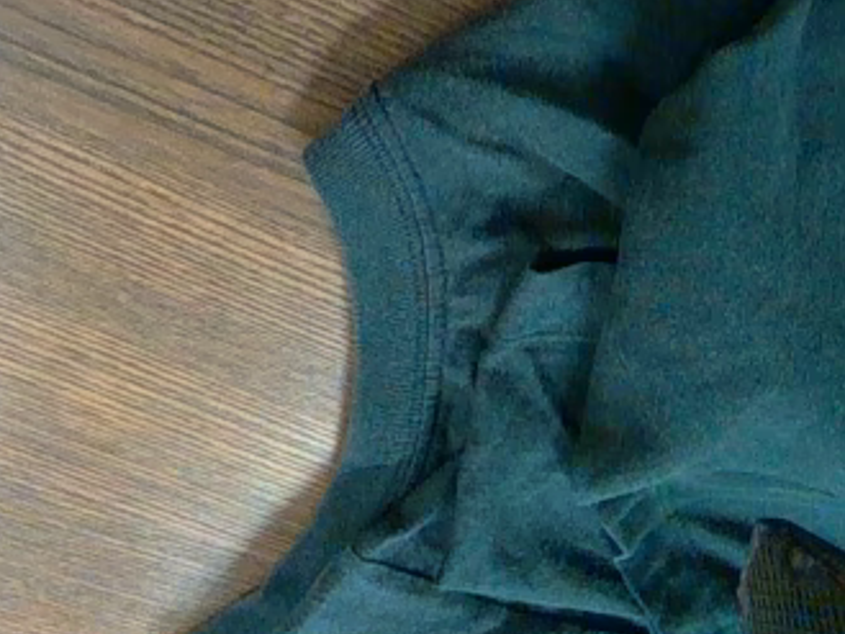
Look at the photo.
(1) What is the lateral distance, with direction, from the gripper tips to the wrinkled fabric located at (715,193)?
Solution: Probably 0.083 m to the right.
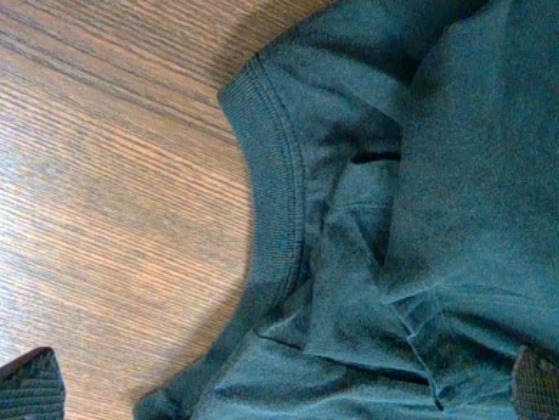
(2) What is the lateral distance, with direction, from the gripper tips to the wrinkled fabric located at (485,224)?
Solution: Probably 0.081 m to the right.
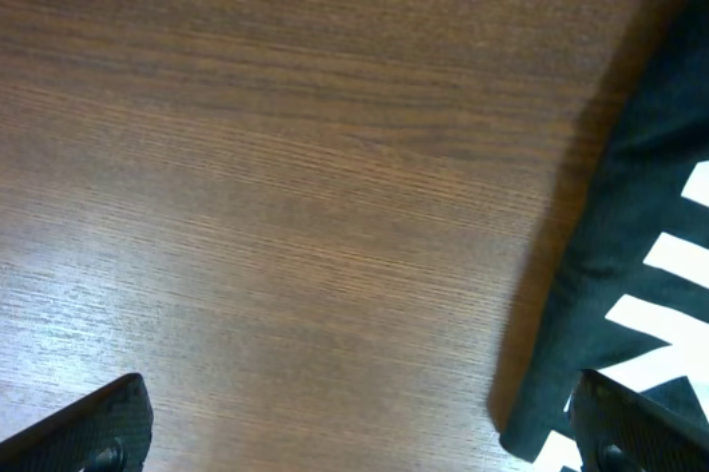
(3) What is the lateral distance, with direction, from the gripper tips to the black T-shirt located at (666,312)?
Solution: Probably 0.133 m to the right.
